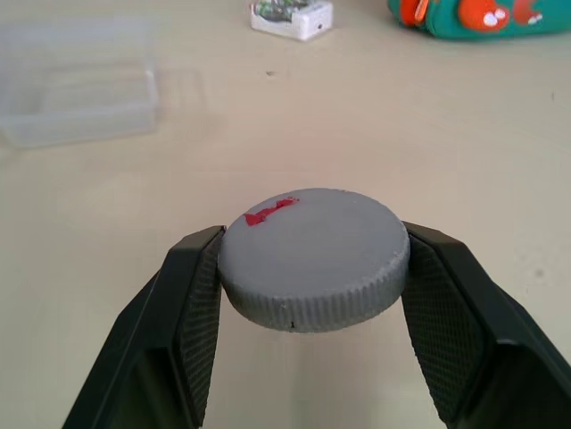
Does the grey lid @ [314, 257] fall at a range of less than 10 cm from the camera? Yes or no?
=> yes
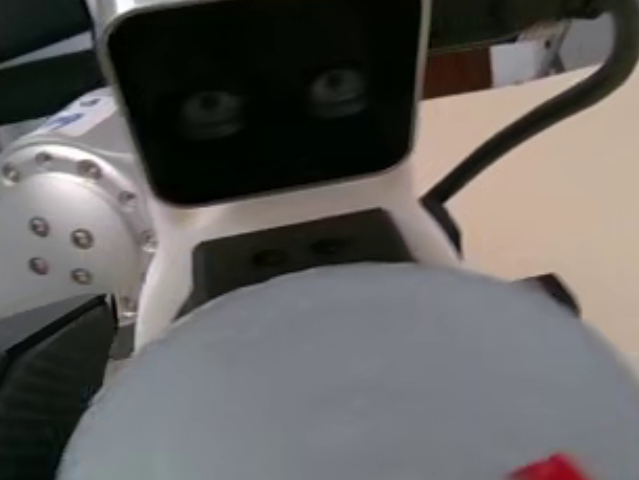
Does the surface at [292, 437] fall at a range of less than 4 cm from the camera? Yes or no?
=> no
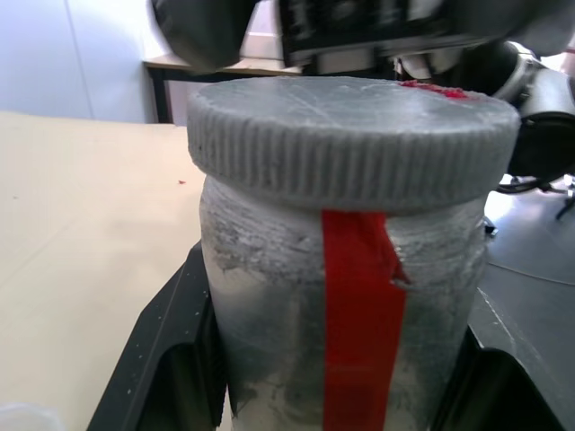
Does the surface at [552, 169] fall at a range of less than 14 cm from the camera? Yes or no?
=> no
